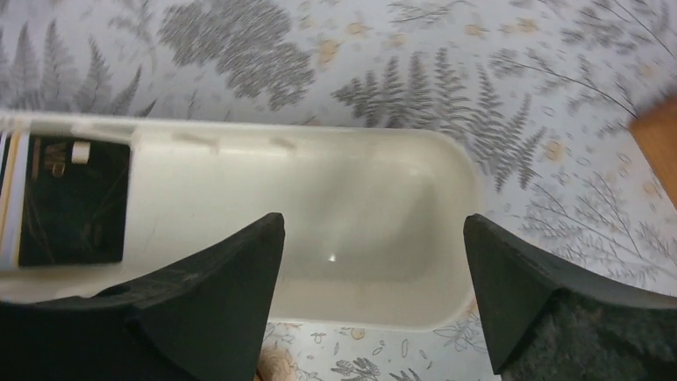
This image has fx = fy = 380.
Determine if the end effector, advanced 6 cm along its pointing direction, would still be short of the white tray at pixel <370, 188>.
Yes.
